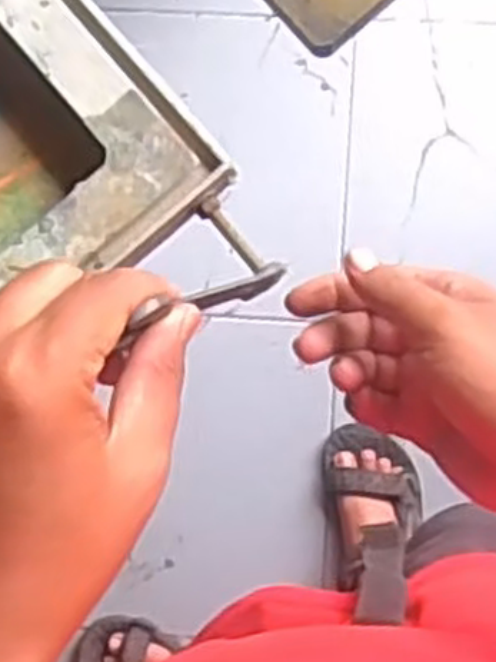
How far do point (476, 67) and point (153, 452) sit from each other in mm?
1146

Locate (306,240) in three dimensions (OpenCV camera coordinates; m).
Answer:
(0.078, -0.120, 1.418)

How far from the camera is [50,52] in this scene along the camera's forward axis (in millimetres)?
433

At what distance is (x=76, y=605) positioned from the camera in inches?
12.16

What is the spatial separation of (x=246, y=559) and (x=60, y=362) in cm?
108.4

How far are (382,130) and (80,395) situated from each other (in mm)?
1116

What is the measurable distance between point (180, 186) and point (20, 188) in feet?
0.246

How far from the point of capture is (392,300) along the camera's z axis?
16.65 inches

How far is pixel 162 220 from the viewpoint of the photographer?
1.417 ft

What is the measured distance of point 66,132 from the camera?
44.2 cm

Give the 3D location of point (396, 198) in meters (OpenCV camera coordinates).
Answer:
(0.189, -0.169, 1.350)

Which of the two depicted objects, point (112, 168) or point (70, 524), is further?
point (112, 168)

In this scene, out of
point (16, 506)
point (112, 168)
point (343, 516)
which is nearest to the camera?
point (16, 506)

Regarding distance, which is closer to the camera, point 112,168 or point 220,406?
point 112,168

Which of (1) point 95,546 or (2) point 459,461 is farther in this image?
(2) point 459,461

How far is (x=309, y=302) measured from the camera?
18.08 inches

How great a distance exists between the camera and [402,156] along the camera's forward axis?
1.355 metres

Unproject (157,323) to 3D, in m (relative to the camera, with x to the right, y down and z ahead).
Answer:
(-0.028, -0.002, 0.337)

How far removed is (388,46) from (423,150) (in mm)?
143

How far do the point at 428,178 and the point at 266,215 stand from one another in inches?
8.82

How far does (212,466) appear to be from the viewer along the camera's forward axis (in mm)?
1346

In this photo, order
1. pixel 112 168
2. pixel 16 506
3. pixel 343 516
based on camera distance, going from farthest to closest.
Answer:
1. pixel 343 516
2. pixel 112 168
3. pixel 16 506

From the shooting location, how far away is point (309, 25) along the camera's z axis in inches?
17.84
